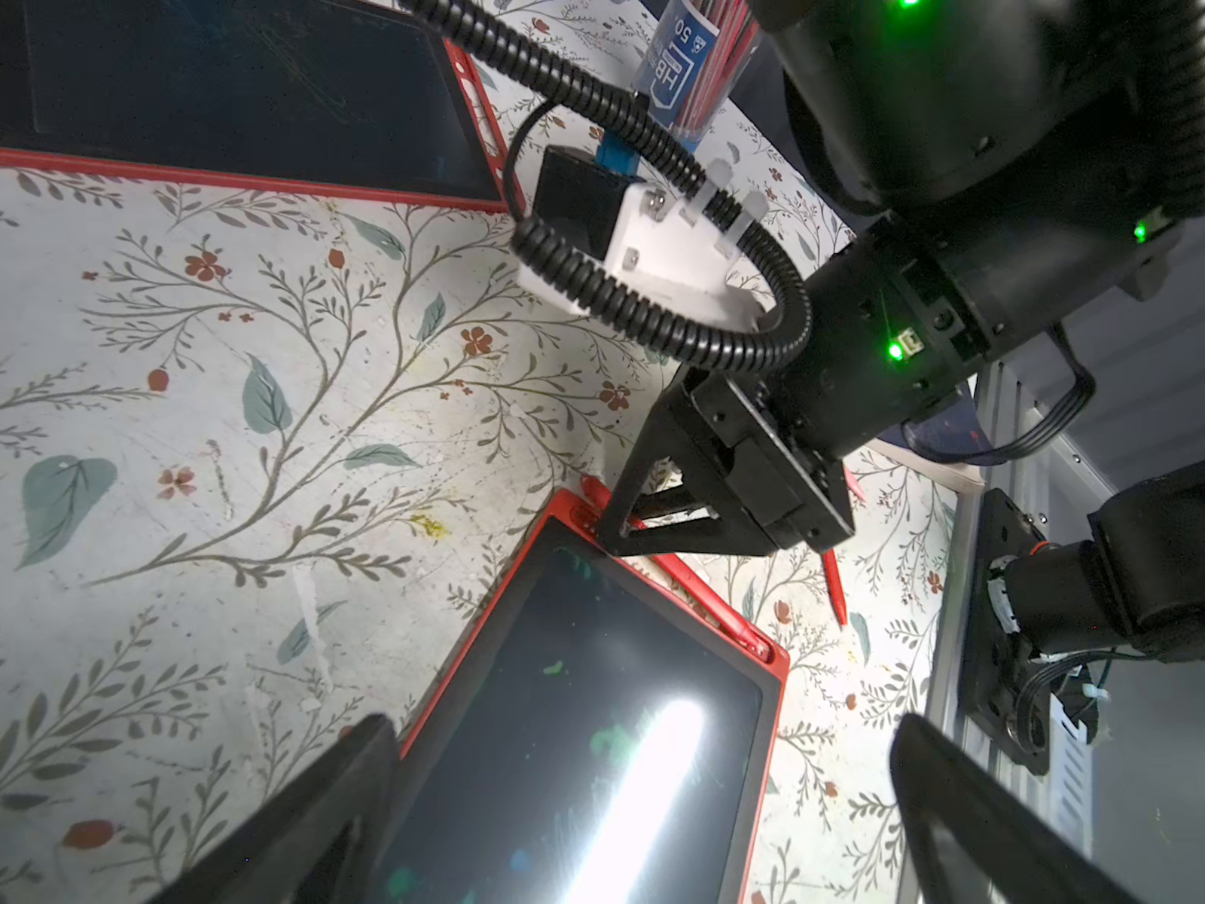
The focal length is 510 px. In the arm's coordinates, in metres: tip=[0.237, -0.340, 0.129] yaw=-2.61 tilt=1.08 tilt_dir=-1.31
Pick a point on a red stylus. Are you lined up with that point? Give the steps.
Red stylus: pixel (739, 629)
Going straight down, the gripper lands at: (499, 758)
Error right in the image ≈ 0.113 m
Error up in the image ≈ 0.053 m
Image right, in the arm's axes = (cos(yaw), sin(yaw)) = (cos(-2.61), sin(-2.61)) = (-0.862, -0.507)
Image up, in the arm's axes = (-sin(yaw), cos(yaw)) = (0.507, -0.862)
Move = error right × image right + error up × image up = 0.113 × (-0.862, -0.507) + 0.053 × (0.507, -0.862) = (-0.071, -0.103) m
Target = tip + move = (0.237, -0.340) + (-0.071, -0.103) = (0.166, -0.443) m
Length of the move = √((-0.071)² + (-0.103)²) = 0.125 m
Lined up (within 0.02 m)? 0.125 ≥ 0.02, so no
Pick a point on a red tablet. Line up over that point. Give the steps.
Red tablet: pixel (589, 748)
Going straight down, the gripper lands at: (499, 758)
Error right in the image ≈ 0.034 m
Error up in the image ≈ 0.003 m
Image right, in the arm's axes = (cos(yaw), sin(yaw)) = (cos(-2.61), sin(-2.61)) = (-0.862, -0.507)
Image up, in the arm's axes = (-sin(yaw), cos(yaw)) = (0.507, -0.862)
Move = error right × image right + error up × image up = 0.034 × (-0.862, -0.507) + 0.003 × (0.507, -0.862) = (-0.028, -0.020) m
Target = tip + move = (0.237, -0.340) + (-0.028, -0.020) = (0.209, -0.360) m
Length of the move = √((-0.028)² + (-0.020)²) = 0.034 m
Lined up already (within 0.02 m)? 0.034 ≥ 0.02, so no
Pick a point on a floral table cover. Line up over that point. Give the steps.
Floral table cover: pixel (257, 403)
Going straight down, the gripper lands at: (499, 758)
Error right in the image ≈ -0.107 m
Error up in the image ≈ 0.107 m
Image right, in the arm's axes = (cos(yaw), sin(yaw)) = (cos(-2.61), sin(-2.61)) = (-0.862, -0.507)
Image up, in the arm's axes = (-sin(yaw), cos(yaw)) = (0.507, -0.862)
Move = error right × image right + error up × image up = -0.107 × (-0.862, -0.507) + 0.107 × (0.507, -0.862) = (0.146, -0.038) m
Target = tip + move = (0.237, -0.340) + (0.146, -0.038) = (0.383, -0.378) m
Length of the move = √(0.146² + (-0.038)²) = 0.151 m
Lined up already (within 0.02 m)? 0.151 ≥ 0.02, so no
